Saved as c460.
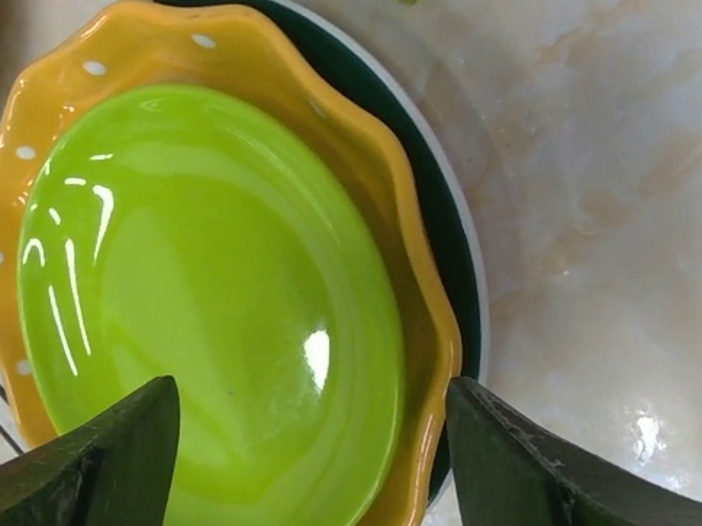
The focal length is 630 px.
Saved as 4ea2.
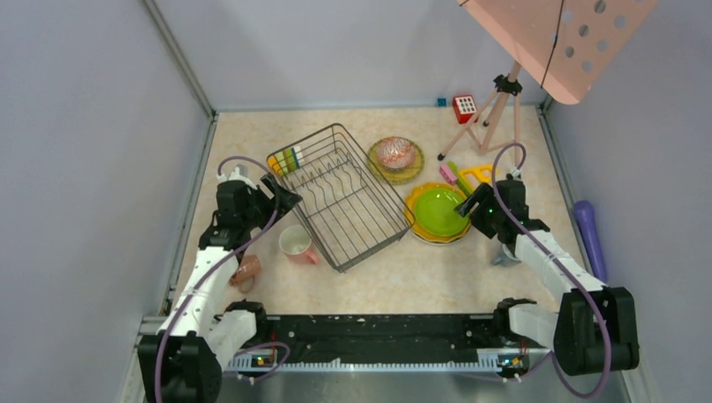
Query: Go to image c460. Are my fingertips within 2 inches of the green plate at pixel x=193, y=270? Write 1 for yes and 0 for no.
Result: 0
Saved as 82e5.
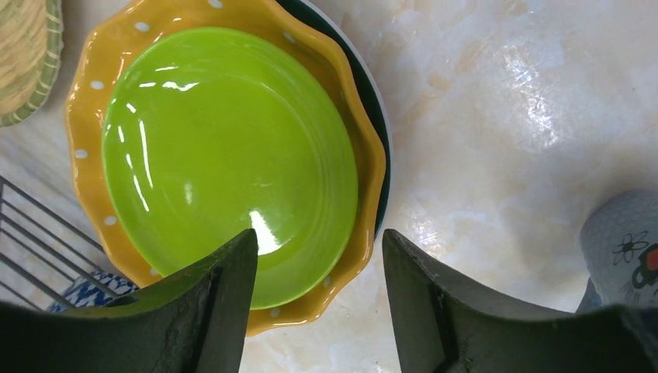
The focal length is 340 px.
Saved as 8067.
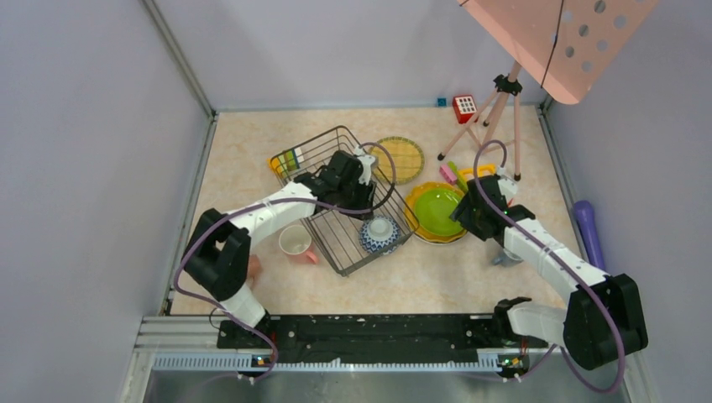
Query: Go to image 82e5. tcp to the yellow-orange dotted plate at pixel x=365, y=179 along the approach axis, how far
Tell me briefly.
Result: 1.0 inches in the pointing direction.
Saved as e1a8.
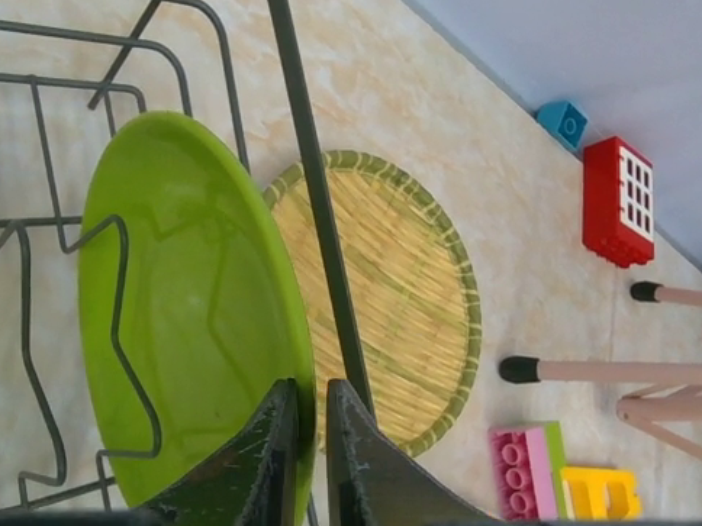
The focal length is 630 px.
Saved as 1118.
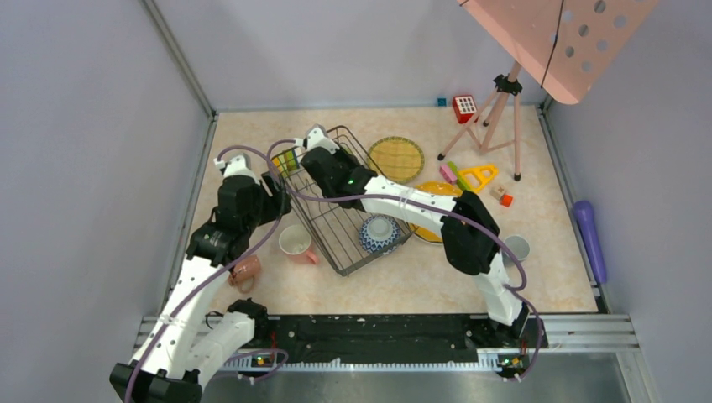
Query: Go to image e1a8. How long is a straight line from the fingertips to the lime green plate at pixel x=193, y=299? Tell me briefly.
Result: approx 3.0 inches
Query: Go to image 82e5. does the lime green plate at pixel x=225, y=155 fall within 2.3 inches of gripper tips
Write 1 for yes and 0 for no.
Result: 0
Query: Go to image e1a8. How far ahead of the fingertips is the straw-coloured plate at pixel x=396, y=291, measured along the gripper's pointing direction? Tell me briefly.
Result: Around 6.8 inches to go.
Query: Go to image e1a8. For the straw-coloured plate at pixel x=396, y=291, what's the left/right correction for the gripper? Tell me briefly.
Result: Around 1.8 inches right.
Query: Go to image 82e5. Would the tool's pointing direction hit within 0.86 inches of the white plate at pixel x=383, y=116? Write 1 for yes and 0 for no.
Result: 0
